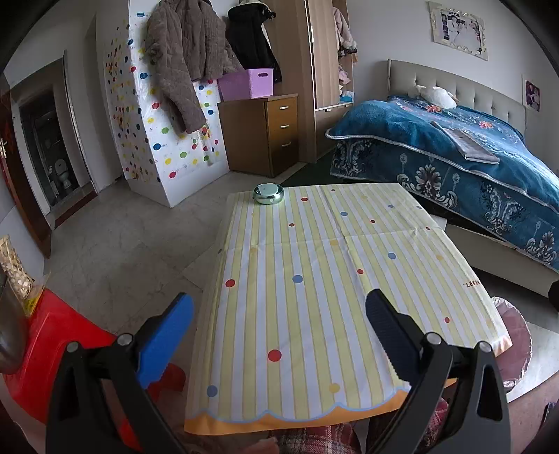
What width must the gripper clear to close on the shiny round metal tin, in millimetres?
68 mm

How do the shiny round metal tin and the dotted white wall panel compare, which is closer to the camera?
The shiny round metal tin

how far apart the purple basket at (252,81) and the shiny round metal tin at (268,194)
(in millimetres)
1137 mm

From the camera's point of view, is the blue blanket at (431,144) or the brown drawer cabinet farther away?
The brown drawer cabinet

